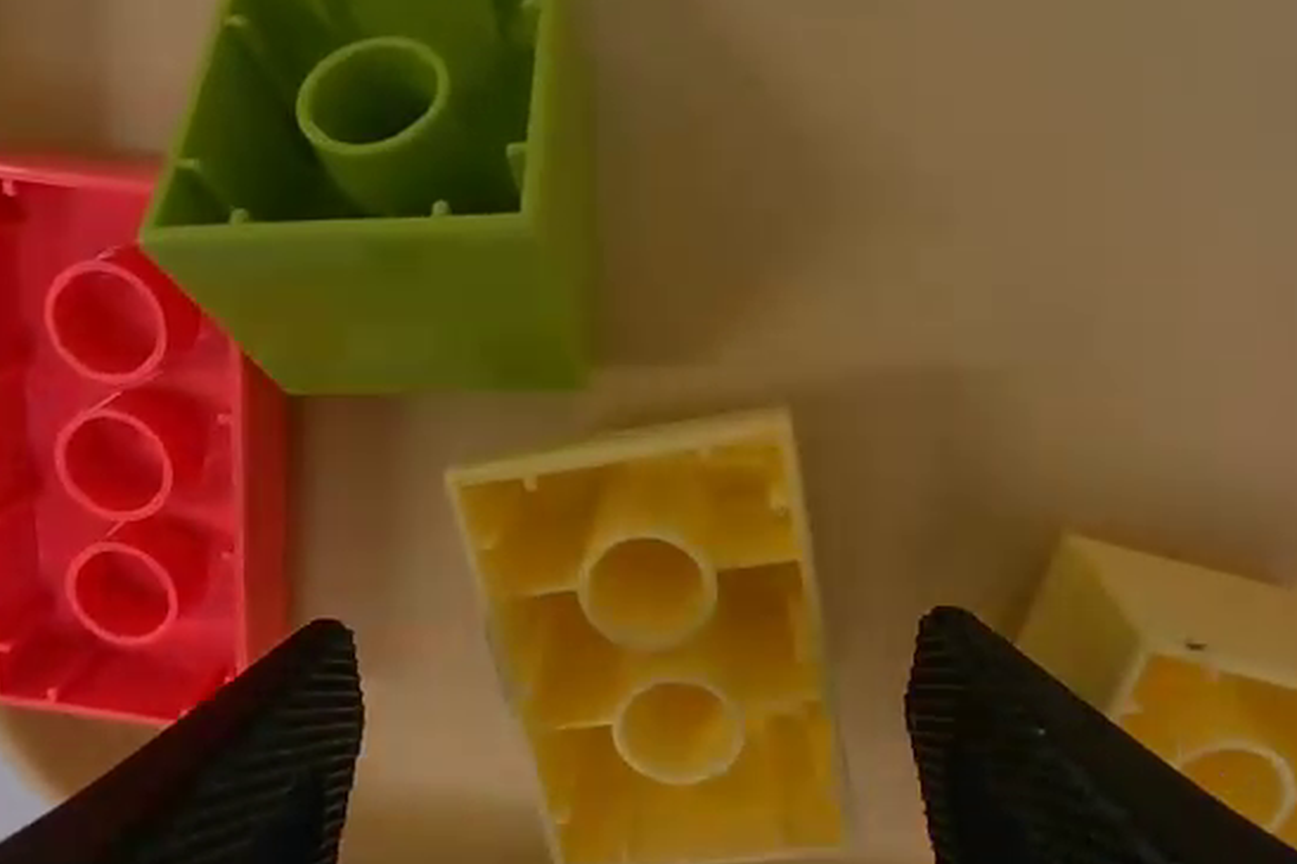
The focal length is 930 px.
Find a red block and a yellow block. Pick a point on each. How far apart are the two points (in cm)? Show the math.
Red block: pixel (121, 429), depth ≈ 10.6 cm
Yellow block: pixel (642, 559), depth ≈ 9.3 cm
Gap in the image plane ≈ 6.1 cm
Depth gap = 10.6 - 9.3 = 1.3 cm
Total distance = √(gap in the image plane² + depth gap²) = √(6.1² + 1.3²) = 6.2 cm
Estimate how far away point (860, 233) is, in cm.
10.0
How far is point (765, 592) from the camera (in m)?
0.095
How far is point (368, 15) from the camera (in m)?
0.089
